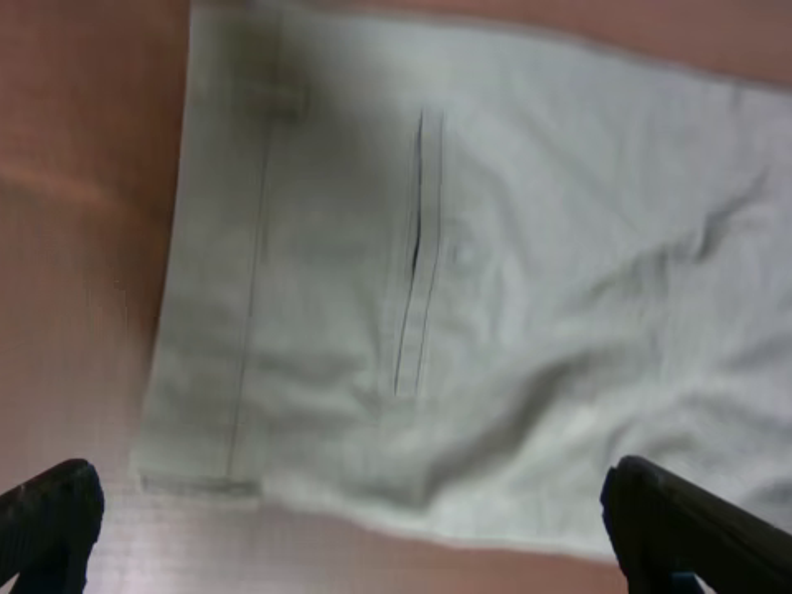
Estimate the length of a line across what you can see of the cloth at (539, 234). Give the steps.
Real size ≈ 27.6 cm
Edge pixels: (498, 546), (566, 40)
Size in pixels = √((566 − 498)² + (546 − 40)²) = 511 px
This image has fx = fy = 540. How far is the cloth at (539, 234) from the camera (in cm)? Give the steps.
Depth = focal length × real size ÷ size in pixels = 540 × 27.6 ÷ 511 = 29.2 cm
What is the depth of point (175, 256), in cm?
23.5
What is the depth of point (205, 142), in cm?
24.2
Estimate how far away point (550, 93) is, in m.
0.295
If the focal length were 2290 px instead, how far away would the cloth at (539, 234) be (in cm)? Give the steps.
Depth = focal length × real size ÷ size in pixels = 2290 × 27.6 ÷ 511 = 123.7 cm
